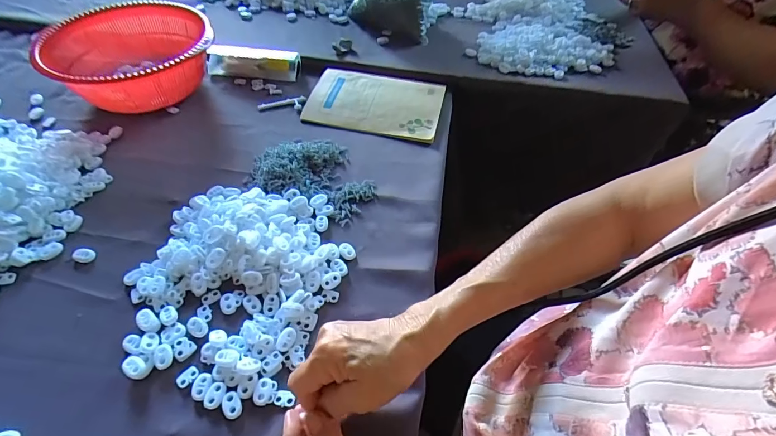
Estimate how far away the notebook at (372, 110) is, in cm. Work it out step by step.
Endpoints: (310, 93), (440, 116)
Actual size ≈ 21.1 cm
Size in the image = sqrt((440 - 310)^2 + (116 - 93)^2) = 132 px
Focal length ≈ 380 px
Depth = focal length * actual size / size in the image = 380 * 21.1 / 132 = 60.7 cm
